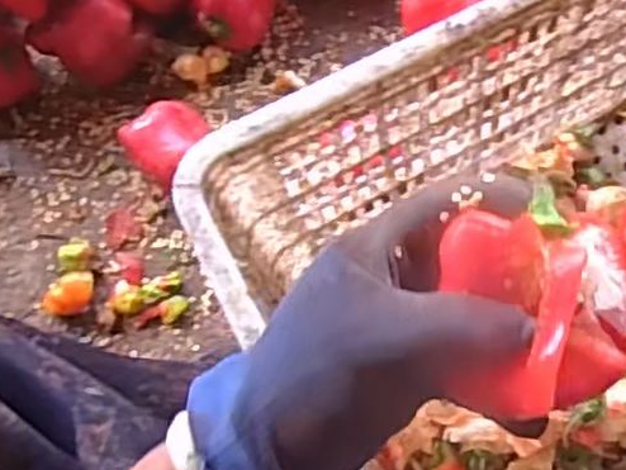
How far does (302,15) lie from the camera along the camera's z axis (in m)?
0.871

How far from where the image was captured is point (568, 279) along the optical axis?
1.013 ft

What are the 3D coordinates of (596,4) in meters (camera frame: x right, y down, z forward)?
(0.199, -0.164, 0.555)

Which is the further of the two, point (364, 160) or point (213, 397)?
point (364, 160)

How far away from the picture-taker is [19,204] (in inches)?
35.09

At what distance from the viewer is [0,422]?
39.1cm

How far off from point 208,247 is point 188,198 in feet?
0.111

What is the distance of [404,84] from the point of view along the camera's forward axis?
1.721ft

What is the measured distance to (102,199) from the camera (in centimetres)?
86.5

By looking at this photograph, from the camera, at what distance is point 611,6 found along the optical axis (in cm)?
56.7

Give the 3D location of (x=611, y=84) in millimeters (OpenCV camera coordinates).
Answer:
(268, -136, 707)

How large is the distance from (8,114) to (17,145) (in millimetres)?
35

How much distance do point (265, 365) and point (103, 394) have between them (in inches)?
7.28

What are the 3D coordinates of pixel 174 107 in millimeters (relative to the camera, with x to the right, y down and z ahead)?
(-123, -119, 800)

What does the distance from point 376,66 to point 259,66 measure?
1.220ft

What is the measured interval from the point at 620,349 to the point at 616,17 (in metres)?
0.341

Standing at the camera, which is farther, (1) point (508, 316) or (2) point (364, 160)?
(2) point (364, 160)

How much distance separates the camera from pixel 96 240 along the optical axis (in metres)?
0.844

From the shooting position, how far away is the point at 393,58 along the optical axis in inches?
19.79

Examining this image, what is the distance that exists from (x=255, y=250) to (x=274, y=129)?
144 millimetres
